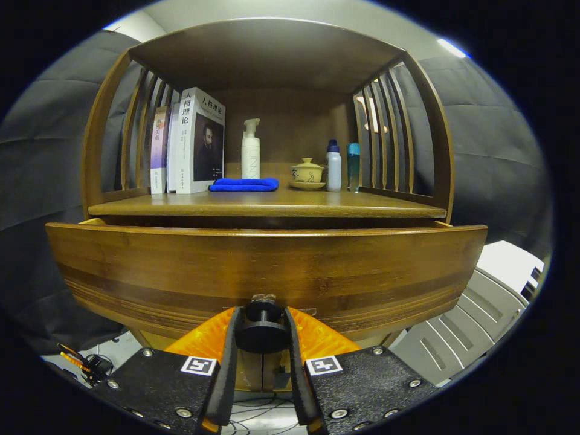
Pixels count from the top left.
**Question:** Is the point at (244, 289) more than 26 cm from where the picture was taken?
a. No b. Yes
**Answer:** a

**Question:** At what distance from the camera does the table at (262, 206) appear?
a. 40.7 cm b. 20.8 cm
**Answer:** b

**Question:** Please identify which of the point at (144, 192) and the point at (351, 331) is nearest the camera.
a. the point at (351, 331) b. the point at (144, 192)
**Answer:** a

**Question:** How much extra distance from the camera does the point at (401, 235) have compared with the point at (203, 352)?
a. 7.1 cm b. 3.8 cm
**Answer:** a

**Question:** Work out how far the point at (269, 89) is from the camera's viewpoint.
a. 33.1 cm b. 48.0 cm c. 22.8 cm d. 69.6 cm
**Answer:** b

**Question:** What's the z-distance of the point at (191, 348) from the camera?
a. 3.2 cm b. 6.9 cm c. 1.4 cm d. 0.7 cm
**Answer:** b

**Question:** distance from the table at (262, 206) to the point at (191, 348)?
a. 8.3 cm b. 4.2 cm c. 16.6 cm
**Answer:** c

